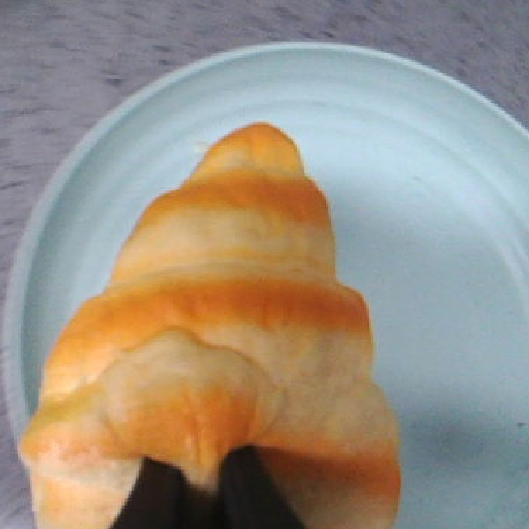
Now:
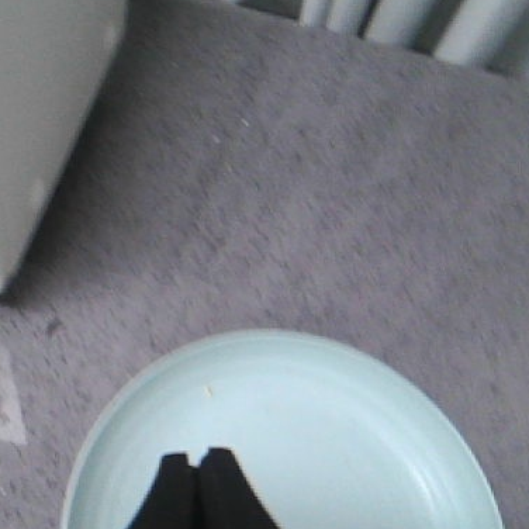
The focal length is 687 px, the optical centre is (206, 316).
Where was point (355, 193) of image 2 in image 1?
out of view
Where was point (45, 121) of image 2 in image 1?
out of view
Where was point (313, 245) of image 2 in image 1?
out of view
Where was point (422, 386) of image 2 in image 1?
[512, 117]
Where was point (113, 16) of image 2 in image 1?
out of view
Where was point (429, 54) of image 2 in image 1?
out of view
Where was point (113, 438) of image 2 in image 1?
[62, 226]
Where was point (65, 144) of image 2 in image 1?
out of view
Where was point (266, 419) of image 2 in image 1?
hidden
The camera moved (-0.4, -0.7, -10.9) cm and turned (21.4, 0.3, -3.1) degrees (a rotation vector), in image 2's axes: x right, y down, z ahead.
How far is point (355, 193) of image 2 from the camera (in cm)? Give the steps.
In image 1: out of view, so can't triangulate
Depth ≈ 44.7 cm
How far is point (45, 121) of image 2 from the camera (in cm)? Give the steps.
In image 1: out of view, so can't triangulate
Depth ≈ 31.4 cm
